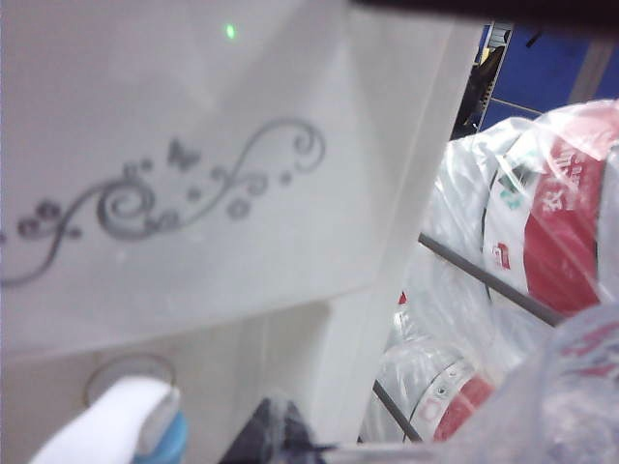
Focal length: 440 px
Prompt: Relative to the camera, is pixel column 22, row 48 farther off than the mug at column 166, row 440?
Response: no

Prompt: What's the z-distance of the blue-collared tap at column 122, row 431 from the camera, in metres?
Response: 0.108 m

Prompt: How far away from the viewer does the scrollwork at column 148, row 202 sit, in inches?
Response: 4.2 in

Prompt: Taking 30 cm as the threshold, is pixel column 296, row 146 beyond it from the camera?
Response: no

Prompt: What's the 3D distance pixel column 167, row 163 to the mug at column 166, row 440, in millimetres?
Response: 82 mm

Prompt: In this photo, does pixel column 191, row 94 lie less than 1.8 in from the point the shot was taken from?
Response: no

